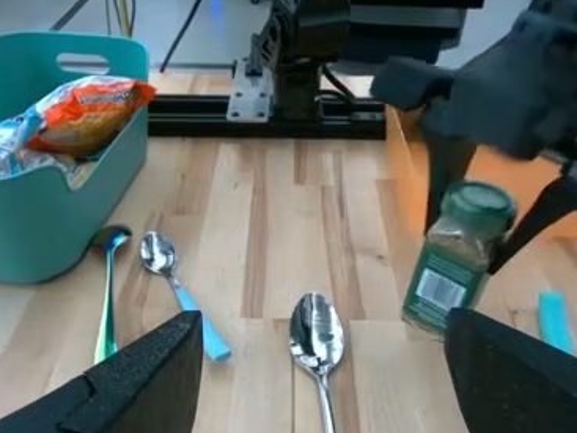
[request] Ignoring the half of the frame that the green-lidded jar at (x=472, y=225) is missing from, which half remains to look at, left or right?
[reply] Right.
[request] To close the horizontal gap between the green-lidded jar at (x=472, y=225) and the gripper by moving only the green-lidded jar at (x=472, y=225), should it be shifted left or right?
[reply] Left.
